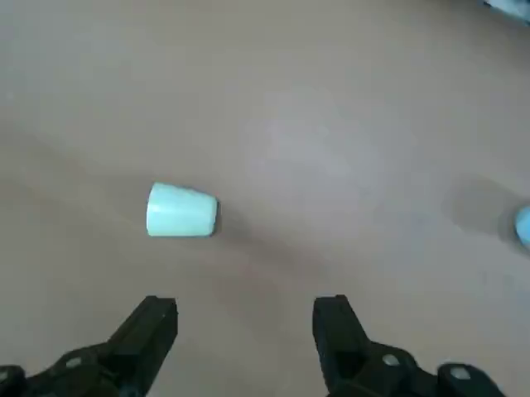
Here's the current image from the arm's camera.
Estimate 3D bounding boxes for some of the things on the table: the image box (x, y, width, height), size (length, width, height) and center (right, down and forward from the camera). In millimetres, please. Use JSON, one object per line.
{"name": "light blue cup", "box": [147, 183, 71, 54], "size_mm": [85, 70, 68], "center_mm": [-109, 19, 451]}

